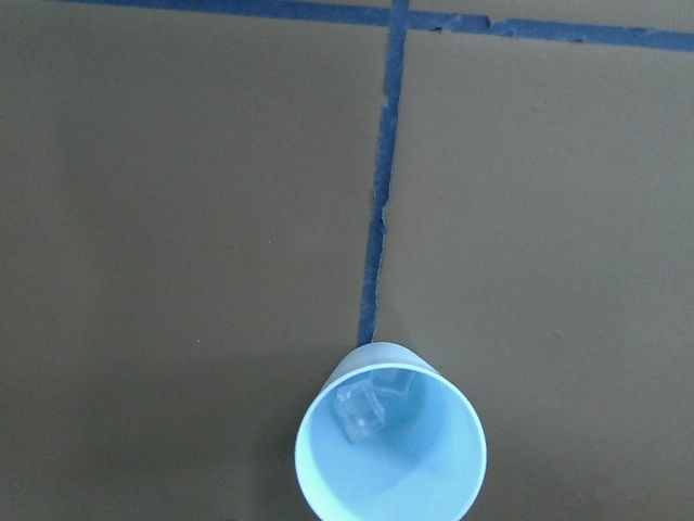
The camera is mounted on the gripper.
- Check whether the distance from the camera to the surface at (194,201) is below 500 mm. Reply YES or NO.
= YES.
- What distance separates the cup from the camera? I need it in millimetres. A rough figure will do. Just the number.
= 270
